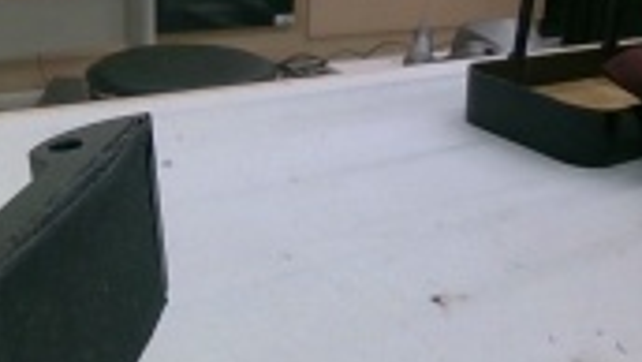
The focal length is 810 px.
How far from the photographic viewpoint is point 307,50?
114.74 inches

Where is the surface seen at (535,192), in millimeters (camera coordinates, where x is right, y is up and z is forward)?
(96, -5, 354)

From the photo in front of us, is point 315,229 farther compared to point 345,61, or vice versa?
point 345,61

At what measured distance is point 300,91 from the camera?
47.9cm

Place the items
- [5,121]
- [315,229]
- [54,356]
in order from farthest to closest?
1. [5,121]
2. [315,229]
3. [54,356]

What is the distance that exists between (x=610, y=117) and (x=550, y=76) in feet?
0.385

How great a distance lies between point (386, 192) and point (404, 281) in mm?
76

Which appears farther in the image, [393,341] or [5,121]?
[5,121]

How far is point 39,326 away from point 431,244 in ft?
0.781

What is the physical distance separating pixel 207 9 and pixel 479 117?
7.791ft

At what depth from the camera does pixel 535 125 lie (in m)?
0.399

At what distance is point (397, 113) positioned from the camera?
17.83 inches

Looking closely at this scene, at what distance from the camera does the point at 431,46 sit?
114.89 inches

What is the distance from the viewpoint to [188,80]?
1.291 meters

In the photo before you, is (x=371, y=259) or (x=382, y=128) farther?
(x=382, y=128)

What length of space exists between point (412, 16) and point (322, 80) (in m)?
2.681

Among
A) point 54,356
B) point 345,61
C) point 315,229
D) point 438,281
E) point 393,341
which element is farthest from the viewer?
point 345,61

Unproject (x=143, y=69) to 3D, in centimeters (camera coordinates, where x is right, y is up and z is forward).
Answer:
(-28.5, 18.4, 133.9)

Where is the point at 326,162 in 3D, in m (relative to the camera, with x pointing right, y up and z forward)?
(0.004, 0.009, 0.379)

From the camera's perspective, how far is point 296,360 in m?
0.233

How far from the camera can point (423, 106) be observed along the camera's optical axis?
1.528 feet

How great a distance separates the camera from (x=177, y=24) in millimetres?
2662

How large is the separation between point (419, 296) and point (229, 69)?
1.137 m
